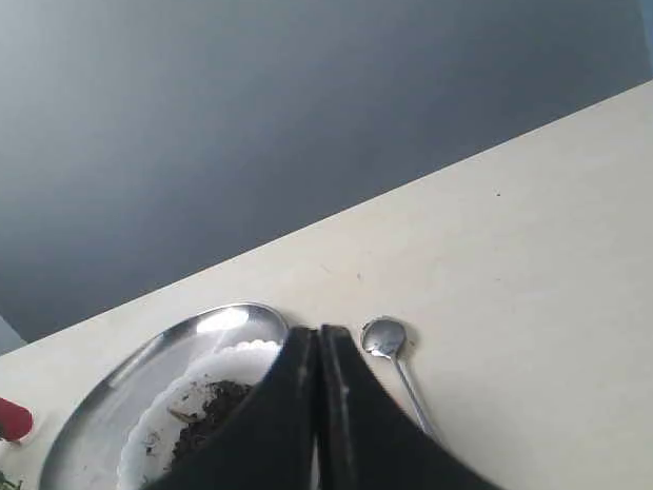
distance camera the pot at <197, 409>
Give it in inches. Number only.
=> 14.9
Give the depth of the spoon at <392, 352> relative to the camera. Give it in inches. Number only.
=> 16.8
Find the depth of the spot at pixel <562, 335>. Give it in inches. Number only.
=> 14.5
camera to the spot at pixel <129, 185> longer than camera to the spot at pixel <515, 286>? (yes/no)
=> yes
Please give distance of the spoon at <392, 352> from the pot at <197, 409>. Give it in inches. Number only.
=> 6.2
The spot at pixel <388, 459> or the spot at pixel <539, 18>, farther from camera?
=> spot at pixel <539, 18>
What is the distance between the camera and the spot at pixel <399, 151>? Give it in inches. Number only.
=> 38.3
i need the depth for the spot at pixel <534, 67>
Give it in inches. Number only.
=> 35.2
